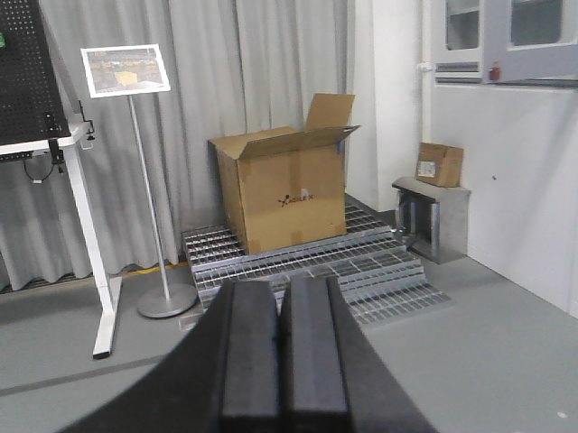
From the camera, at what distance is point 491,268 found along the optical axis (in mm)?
2120

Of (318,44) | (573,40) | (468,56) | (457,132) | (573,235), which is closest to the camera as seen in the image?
(573,40)

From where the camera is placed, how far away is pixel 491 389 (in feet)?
4.57

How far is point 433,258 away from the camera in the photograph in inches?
88.22

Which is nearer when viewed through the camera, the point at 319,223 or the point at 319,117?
the point at 319,223

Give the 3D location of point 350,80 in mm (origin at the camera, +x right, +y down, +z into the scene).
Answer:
(398, -647, 2479)

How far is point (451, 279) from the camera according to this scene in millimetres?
2067

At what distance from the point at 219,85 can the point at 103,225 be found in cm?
95.3

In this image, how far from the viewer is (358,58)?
8.120 ft

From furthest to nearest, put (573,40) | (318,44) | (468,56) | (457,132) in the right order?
(318,44) → (457,132) → (468,56) → (573,40)

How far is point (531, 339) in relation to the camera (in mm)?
1603

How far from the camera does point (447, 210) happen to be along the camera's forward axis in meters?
2.15

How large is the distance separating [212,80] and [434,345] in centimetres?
164.3

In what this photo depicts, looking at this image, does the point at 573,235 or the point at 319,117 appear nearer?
the point at 573,235

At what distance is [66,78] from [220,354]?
6.693ft

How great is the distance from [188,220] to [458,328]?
1.49 m

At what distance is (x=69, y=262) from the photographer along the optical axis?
7.644 ft

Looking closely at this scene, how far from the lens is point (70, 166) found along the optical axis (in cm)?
176.1

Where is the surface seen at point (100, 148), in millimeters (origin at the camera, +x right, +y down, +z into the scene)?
(-888, -240, 2219)

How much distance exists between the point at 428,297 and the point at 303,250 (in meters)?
0.57

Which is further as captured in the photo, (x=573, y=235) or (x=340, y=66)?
(x=340, y=66)

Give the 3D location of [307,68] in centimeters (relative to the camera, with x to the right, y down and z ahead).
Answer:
(15.2, -69.7, 240.8)

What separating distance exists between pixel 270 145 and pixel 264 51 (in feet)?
2.74
